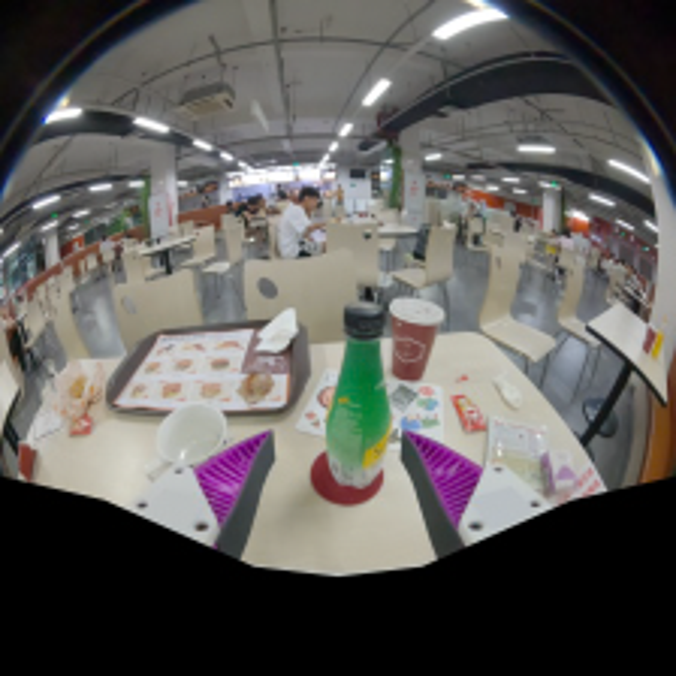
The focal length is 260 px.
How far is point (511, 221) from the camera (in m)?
4.14
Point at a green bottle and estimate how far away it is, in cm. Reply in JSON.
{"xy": [360, 417], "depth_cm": 18.5}
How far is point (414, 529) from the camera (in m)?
0.22
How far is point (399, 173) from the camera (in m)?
5.39
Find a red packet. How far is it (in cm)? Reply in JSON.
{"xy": [469, 417], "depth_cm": 35.3}
